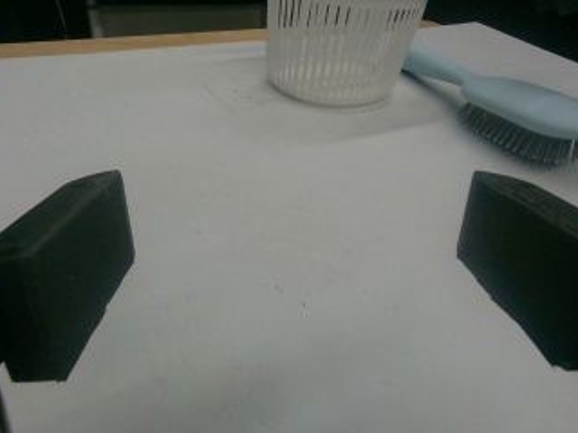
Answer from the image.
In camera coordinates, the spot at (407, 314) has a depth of 7.3 in.
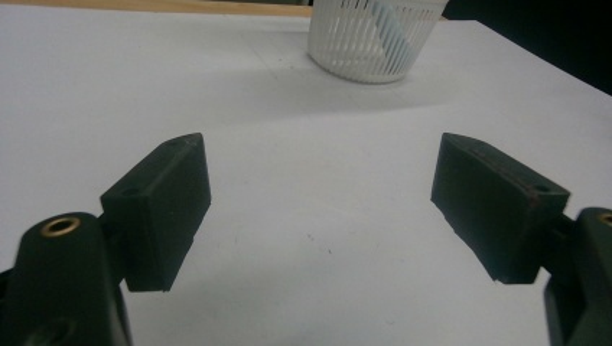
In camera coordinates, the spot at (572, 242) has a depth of 2.7 in.
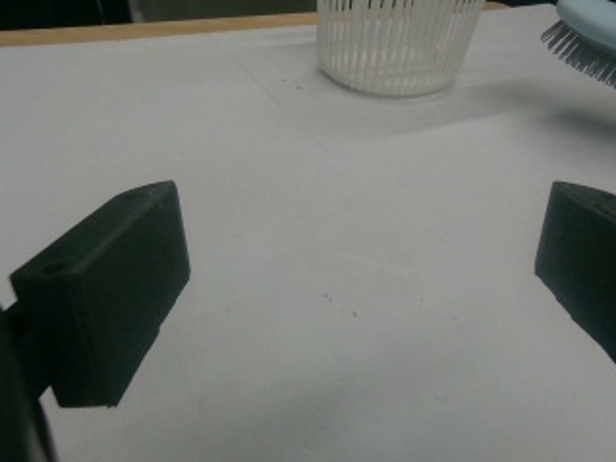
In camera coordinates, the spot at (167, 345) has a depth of 6.3 in.
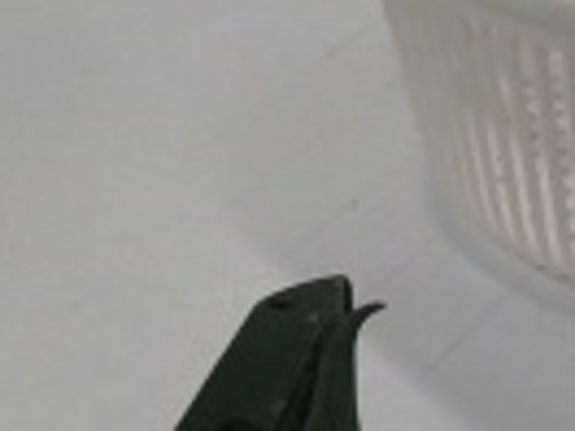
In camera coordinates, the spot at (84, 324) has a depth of 10.9 in.
